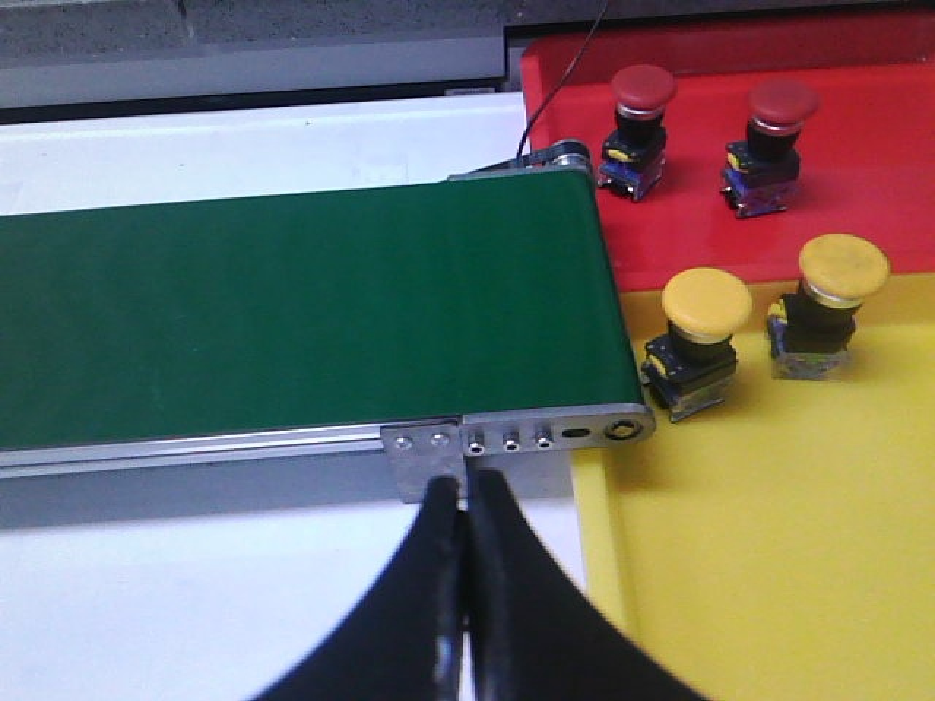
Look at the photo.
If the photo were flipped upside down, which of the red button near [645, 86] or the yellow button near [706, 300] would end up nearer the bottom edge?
The red button
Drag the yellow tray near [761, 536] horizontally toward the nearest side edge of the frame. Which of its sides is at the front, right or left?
Right
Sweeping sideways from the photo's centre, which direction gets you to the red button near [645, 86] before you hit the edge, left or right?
Right
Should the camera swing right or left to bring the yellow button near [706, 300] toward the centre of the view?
Right
